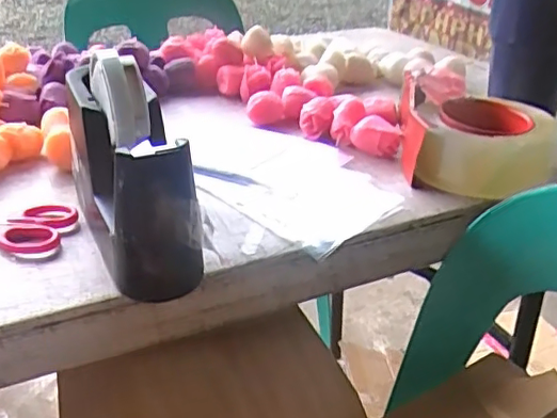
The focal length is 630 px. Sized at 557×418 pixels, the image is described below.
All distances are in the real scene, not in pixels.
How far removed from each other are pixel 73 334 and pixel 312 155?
10.78 inches

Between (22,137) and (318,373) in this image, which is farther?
(22,137)

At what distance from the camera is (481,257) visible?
514 mm

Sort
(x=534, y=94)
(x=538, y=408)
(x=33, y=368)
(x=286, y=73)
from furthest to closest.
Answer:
1. (x=286, y=73)
2. (x=534, y=94)
3. (x=538, y=408)
4. (x=33, y=368)

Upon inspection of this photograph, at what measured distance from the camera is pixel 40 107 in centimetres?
63.0

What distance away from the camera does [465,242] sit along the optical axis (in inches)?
20.41

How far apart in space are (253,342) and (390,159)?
252 mm

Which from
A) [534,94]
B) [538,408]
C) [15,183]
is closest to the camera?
[538,408]

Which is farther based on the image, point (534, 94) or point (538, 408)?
point (534, 94)

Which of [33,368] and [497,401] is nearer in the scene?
[33,368]

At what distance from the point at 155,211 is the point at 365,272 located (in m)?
0.191

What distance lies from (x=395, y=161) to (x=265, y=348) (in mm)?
252

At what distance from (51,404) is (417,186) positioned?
0.609 meters

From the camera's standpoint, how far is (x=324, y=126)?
64.9 cm

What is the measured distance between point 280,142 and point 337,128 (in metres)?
0.061

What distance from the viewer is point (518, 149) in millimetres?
534

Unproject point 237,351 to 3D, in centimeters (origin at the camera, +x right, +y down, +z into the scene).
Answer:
(-2.9, 10.2, 45.0)

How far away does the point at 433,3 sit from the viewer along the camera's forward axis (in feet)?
8.777

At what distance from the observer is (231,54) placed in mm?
796

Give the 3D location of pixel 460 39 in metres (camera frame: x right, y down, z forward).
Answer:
(0.712, -0.662, 2.492)

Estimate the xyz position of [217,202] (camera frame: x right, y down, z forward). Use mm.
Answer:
(-50, -6, 513)

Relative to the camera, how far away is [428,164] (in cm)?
56.4

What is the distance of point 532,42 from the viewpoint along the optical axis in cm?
66.1
